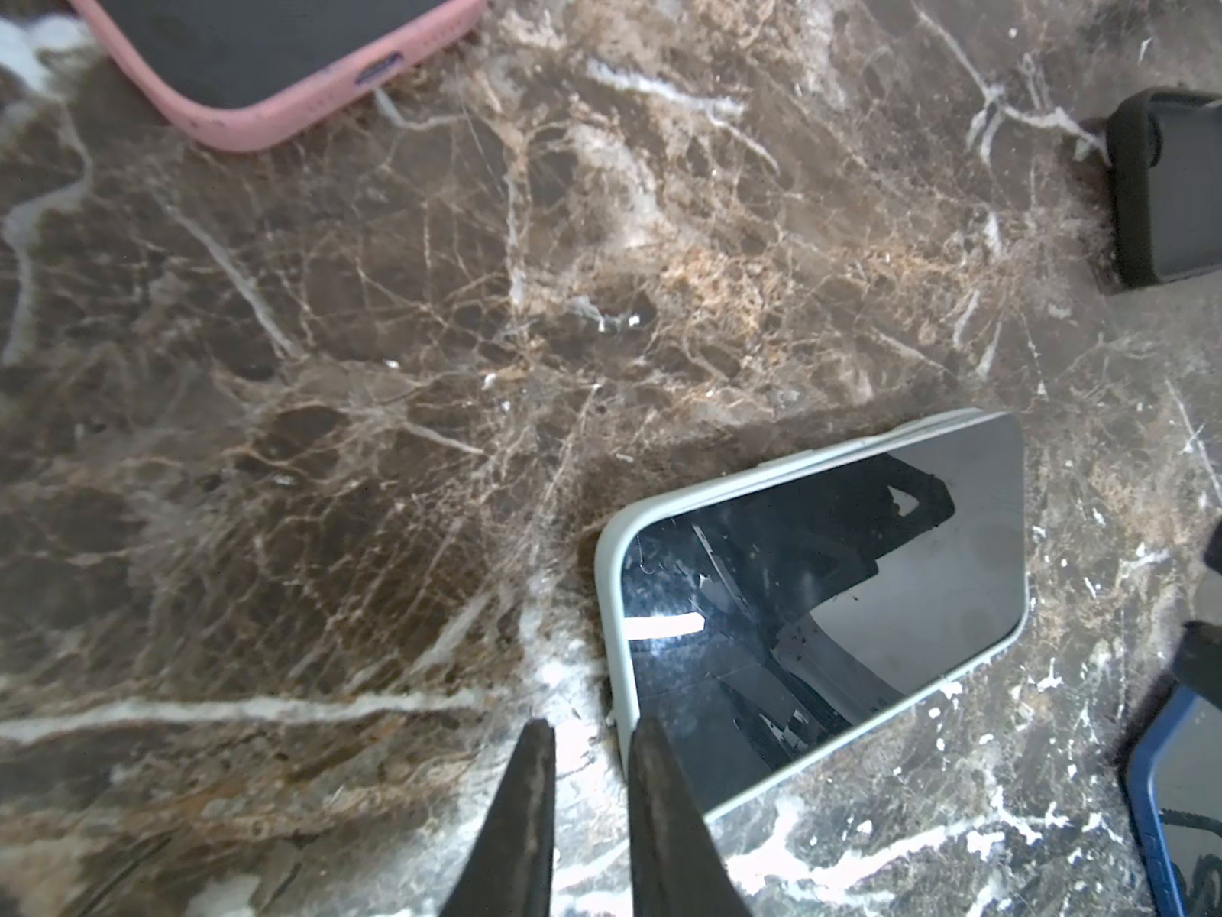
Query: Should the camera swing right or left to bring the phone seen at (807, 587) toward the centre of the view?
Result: Right
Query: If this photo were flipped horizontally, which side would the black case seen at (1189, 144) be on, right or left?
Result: Left
